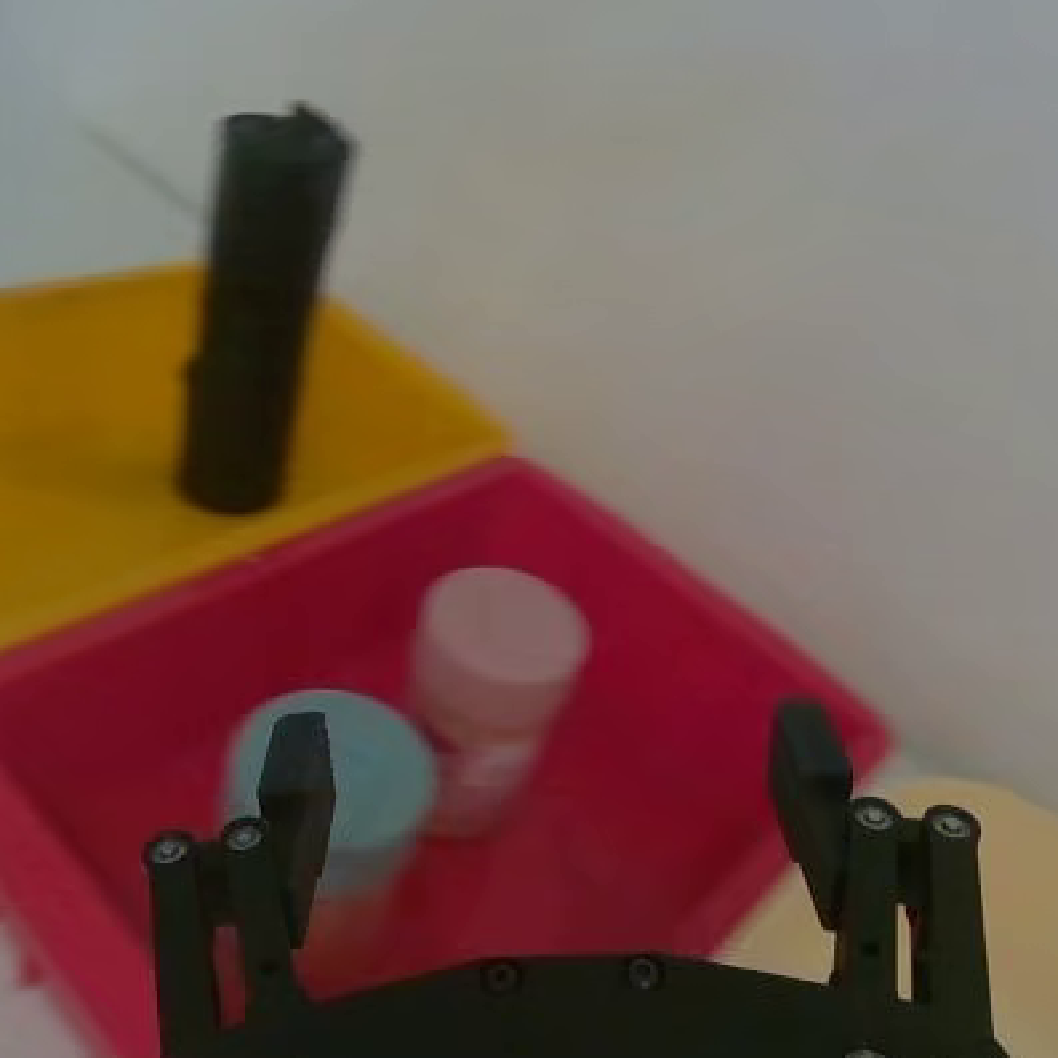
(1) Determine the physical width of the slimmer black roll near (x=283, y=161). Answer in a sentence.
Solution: The width of the slimmer black roll near (x=283, y=161) is 4.0 cm.
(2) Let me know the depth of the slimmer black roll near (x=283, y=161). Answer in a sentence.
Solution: Seen from the camera, the slimmer black roll near (x=283, y=161) lies at a depth of 36.2 cm.
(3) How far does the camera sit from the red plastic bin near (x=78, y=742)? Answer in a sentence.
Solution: Along the camera's viewing axis, the red plastic bin near (x=78, y=742) is 30.5 cm out.
